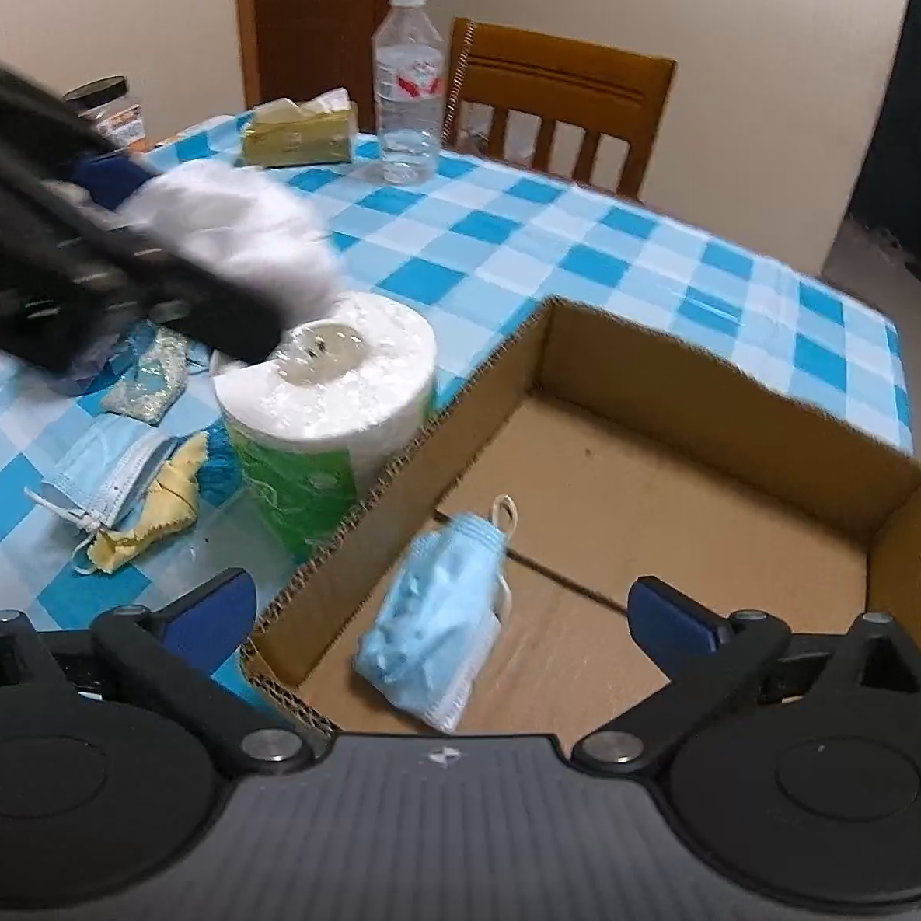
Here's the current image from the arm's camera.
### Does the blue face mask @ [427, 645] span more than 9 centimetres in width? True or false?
false

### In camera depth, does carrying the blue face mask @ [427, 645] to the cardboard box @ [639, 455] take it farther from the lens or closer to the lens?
farther

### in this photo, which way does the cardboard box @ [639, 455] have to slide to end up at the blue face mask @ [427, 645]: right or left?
left

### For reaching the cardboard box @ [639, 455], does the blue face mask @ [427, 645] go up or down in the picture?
up

